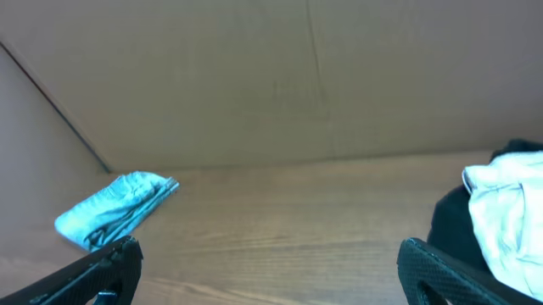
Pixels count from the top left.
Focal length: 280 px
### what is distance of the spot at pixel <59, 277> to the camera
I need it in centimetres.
About 6.3 cm

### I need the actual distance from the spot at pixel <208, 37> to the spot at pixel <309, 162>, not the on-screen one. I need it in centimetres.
About 38.5 cm

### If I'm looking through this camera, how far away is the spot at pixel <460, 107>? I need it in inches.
About 21.5 in

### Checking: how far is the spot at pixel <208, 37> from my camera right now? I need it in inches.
About 23.1 in

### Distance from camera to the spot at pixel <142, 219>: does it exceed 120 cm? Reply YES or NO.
NO

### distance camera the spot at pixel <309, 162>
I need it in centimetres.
About 72.4 cm

